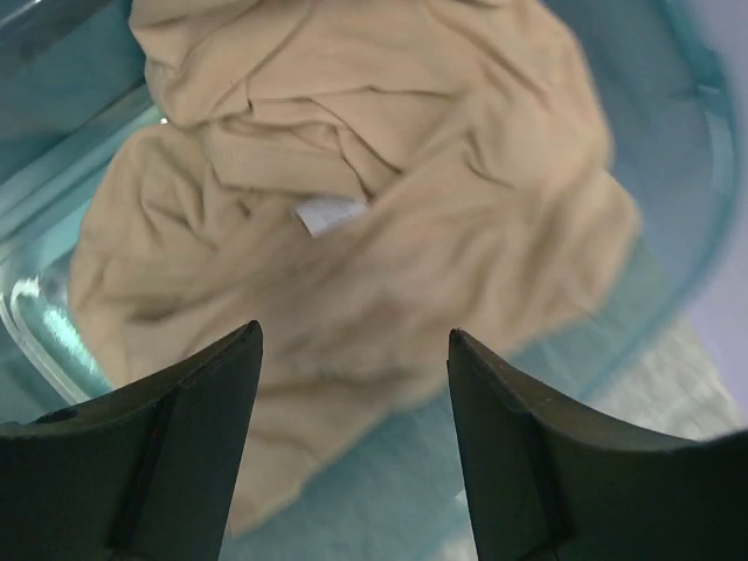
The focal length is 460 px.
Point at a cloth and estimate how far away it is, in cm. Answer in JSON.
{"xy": [448, 116], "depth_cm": 21.9}
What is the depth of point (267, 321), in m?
0.226
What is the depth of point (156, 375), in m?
0.098
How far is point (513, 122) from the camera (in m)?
0.225
